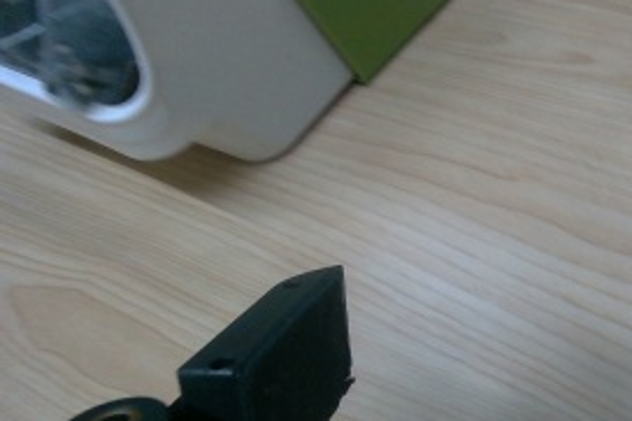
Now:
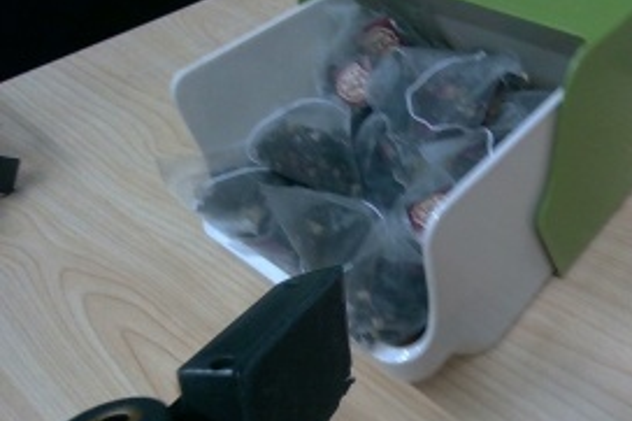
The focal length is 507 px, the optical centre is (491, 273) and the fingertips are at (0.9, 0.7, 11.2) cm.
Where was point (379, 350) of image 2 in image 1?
[92, 109]
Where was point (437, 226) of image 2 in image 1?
out of view
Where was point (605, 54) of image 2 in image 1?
out of view
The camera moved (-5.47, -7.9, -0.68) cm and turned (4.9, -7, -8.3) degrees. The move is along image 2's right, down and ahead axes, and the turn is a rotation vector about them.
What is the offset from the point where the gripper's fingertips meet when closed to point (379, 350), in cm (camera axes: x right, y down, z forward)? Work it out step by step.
Match in image 1: (92, 109)
Lens distortion: small
Corrected for the turn = (92, 109) rotated by (-4.9, 7, 8.3) degrees = (214, 121)
Disparity in y = 121 - 350 = -229 px
Pixels from centre = 121 - 273 = -152 px
Depth = (focal length * move down - pixels from centre * move ahead) / disparity = (507 * (-7.9) - (-152) * (-0.68)) / (-229) = (-4005.3 - 103.36) / (-229) = -4108.66 / (-229) = 17.9 cm
Right of the camera = (x - centre x) * depth / focal length = (379 - 491) * 17.9 / 507 = -4.0 cm
Down from the camera = (y - centre y) * depth / focal length = (350 - 273) * 17.9 / 507 = 2.7 cm
From the fingertips = (right, down, depth) - fingertips = (-4.0, 2.7, 17.9) - (0.9, 0.7, 11.2) = (-4.9, 2.0, 6.7) cm
If I closed now, would that point be between the fingertips? no
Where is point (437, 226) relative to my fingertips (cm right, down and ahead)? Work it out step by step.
Match in image 1: out of view, so can't triangulate
Depth ≈ 14.3 cm
Right of the camera = (x - centre x) * depth / focal length = (437 - 491) * 14.3 / 507 = -1.5 cm
Down from the camera = (y - centre y) * depth / focal length = (226 - 273) * 14.3 / 507 = -1.3 cm
From the fingertips = (right, down, depth) - fingertips = (-1.5, -1.3, 14.3) - (0.9, 0.7, 11.2) = (-2.4, -2.0, 3.1) cm
If I closed now, would that point be between the fingertips? no
